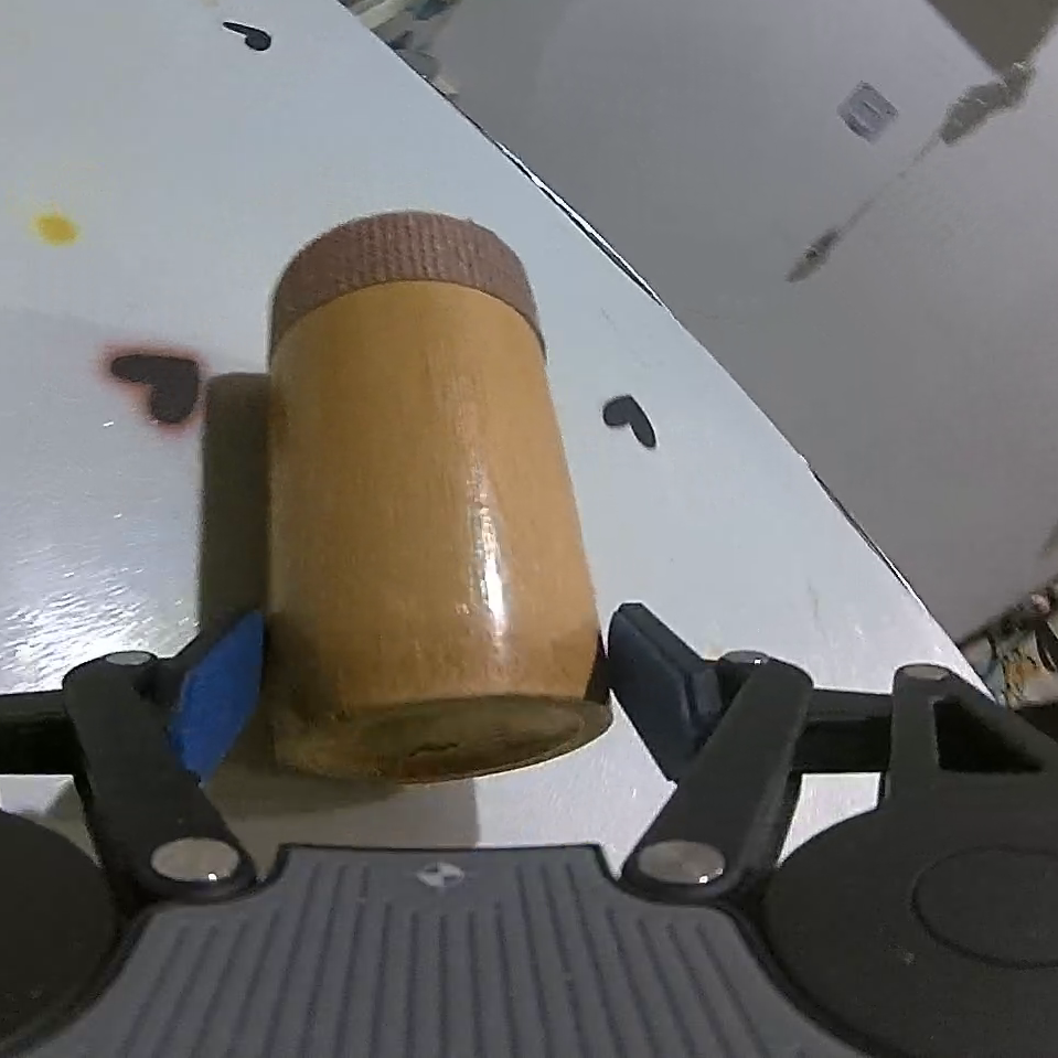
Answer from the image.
Query: Quick one: is the wooden cup at pixel (x=430, y=591) under 100 mm wide?
Result: yep
Query: Please estimate the real-world length of the wooden cup at pixel (x=430, y=591), taking its longest visible dimension. Tell me briefly.
Result: The longest side of the wooden cup at pixel (x=430, y=591) is approximately 118 mm.
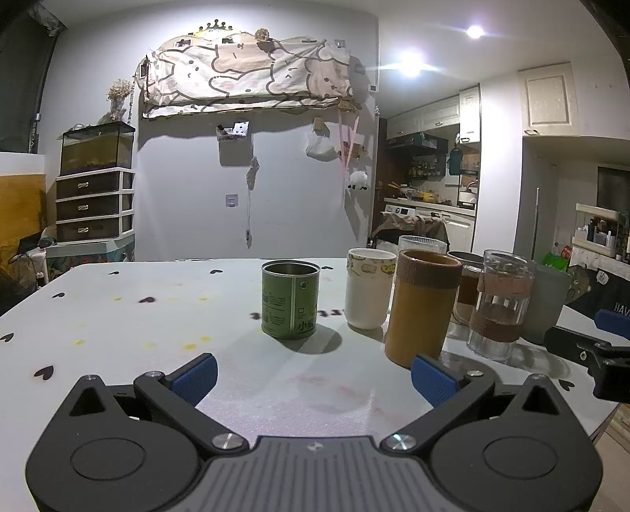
Query: Quick one: is the green tin at pixel (x=289, y=281) under 30 mm wide?
Result: nope
Query: Please estimate the real-world length of the green tin at pixel (x=289, y=281), taking its longest visible dimension. Tell me briefly.
Result: The longest side of the green tin at pixel (x=289, y=281) is approximately 103 mm.
